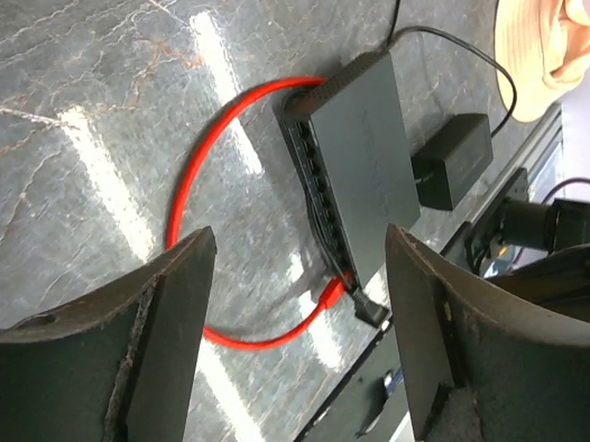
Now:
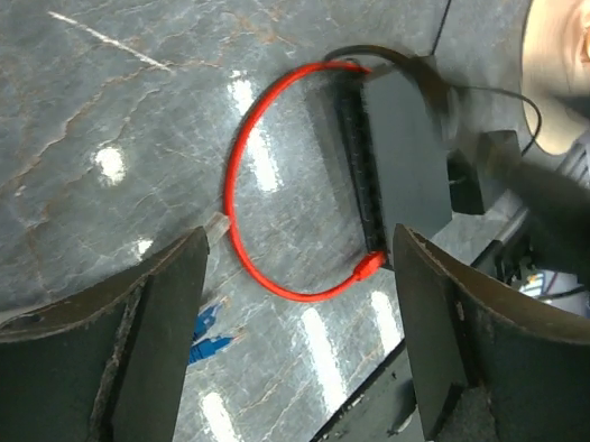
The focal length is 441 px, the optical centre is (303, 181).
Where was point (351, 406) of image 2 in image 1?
[317, 421]
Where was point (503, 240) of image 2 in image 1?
[473, 221]
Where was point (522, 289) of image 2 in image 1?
[491, 267]
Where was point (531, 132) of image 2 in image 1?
[505, 106]
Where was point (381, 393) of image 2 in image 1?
[348, 400]
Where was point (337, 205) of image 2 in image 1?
[291, 231]
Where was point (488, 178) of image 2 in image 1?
[456, 170]
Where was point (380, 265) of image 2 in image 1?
[345, 289]
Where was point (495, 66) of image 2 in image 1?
[466, 40]
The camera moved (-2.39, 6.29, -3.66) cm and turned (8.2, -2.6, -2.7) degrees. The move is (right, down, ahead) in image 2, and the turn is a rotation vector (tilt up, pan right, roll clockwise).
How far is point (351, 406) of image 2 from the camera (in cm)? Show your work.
Same point in image 1: (317, 421)
Lens distortion: small
Without the rotation = (317, 421) rotated by (-8.2, 2.6, 2.7) degrees = (325, 512)
Shift in y = 512 - 406 = 106 px
Pixels from centre = 512 - 181 = 331 px
Depth = (focal length × move down - pixels from centre × move ahead) / shift = (441 × 6.29 - 331 × (-3.66)) / 106 = (2773.89 - (-1211.46)) / 106 = 3985.35 / 106 = 37.6 cm
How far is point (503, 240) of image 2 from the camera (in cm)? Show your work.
Same point in image 1: (473, 221)
Lens distortion: small
Without the rotation = (473, 221) rotated by (-8.2, 2.6, 2.7) degrees = (497, 296)
Shift in y = 296 - 240 = 56 px
Pixels from centre = 296 - 181 = 115 px
Depth = (focal length × move down - pixels from centre × move ahead) / shift = (441 × 6.29 - 115 × (-3.66)) / 56 = (2773.89 - (-420.9)) / 56 = 3194.79 / 56 = 57.0 cm
